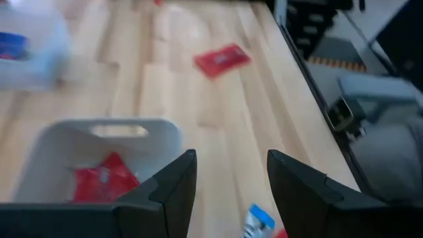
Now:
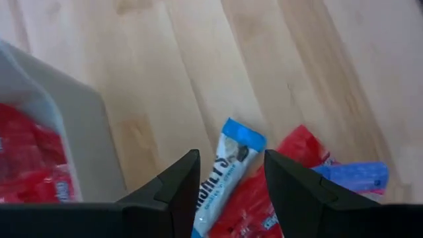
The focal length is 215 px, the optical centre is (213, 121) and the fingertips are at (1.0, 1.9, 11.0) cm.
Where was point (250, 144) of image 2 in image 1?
[266, 222]
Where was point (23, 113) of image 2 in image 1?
[123, 162]
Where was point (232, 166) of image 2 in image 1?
[257, 233]
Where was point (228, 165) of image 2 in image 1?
[254, 231]
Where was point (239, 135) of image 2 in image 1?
[261, 216]
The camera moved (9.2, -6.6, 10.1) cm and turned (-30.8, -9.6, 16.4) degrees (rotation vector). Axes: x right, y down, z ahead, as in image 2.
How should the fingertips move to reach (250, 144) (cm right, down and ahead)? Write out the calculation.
In image 1: (266, 222)
Lens distortion: small
Without the rotation = (266, 222) rotated by (30.8, 9.6, -16.4) degrees = (311, 80)
Disparity in y = 80 - 144 = -64 px
Pixels from centre = 80 - 121 = -41 px
Depth = (focal length * move down - pixels from centre * move ahead) / disparity = (215 * (-6.6) - (-41) * 10.1) / (-64) = (-1419 - (-414.1)) / (-64) = -1004.9 / (-64) = 15.7 cm
Right of the camera = (x - centre x) * depth / focal length = (250 - 213) * 15.7 / 215 = 2.7 cm
Down from the camera = (y - centre y) * depth / focal length = (144 - 121) * 15.7 / 215 = 1.7 cm
Offset = (right, down, depth) - fingertips = (2.7, 1.7, 15.7) - (1.0, 1.9, 11.0) = (1.7, -0.2, 4.7) cm
Is that point where the fingertips would close? no
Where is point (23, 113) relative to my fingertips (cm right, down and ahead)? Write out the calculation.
In image 1: (123, 162)
Lens distortion: small
Without the rotation = (123, 162) rotated by (30.8, 9.6, -16.4) degrees = (160, 64)
Disparity in x = 160 - 23 = 137 px
Pixels from centre = 160 - 213 = -53 px
Depth = (focal length * move right - pixels from centre * move ahead) / disparity = (215 * 9.2 - (-53) * 10.1) / 137 = (1978 - (-535.3)) / 137 = 2513.3 / 137 = 18.3 cm
Right of the camera: about -16.4 cm
Down from the camera: about -0.7 cm
Offset = (right, down, depth) - fingertips = (-16.4, -0.7, 18.3) - (1.0, 1.9, 11.0) = (-17.4, -2.6, 7.3) cm
Is that point where the fingertips would close? no
